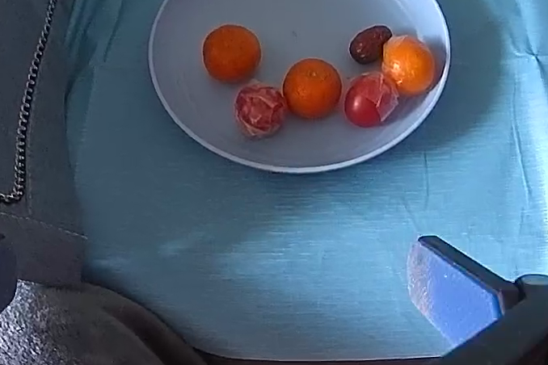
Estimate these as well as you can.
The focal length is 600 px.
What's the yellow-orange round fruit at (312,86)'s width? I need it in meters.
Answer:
about 0.04 m
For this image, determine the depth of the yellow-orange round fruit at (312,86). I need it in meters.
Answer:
about 0.36 m
